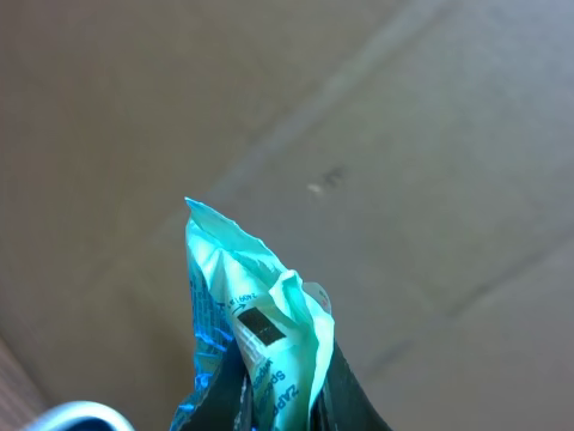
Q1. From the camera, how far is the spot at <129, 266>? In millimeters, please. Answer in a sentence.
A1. The range from the camera to the spot at <129, 266> is 245 mm.

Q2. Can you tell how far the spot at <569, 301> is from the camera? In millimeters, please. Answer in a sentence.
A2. The z-distance from the camera to the spot at <569, 301> is 197 mm.

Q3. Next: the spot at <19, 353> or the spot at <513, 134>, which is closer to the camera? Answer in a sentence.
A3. When the spot at <19, 353> and the spot at <513, 134> are compared by distance to the camera, the closer is the spot at <513, 134>.

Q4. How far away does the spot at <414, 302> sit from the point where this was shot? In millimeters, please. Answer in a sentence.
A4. The range from the camera to the spot at <414, 302> is 212 mm.

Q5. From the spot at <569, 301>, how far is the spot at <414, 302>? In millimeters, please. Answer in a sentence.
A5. In the real scene, the spot at <569, 301> and the spot at <414, 302> are separated by 76 mm, point to point.

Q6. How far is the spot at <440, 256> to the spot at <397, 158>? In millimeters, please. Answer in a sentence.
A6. The spot at <440, 256> and the spot at <397, 158> sit about 57 mm from each other.

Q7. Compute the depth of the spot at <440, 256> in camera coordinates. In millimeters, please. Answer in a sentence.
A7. The range from the camera to the spot at <440, 256> is 208 mm.

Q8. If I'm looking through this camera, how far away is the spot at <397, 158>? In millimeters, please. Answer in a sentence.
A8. Looking through the camera, the spot at <397, 158> is about 210 mm away.

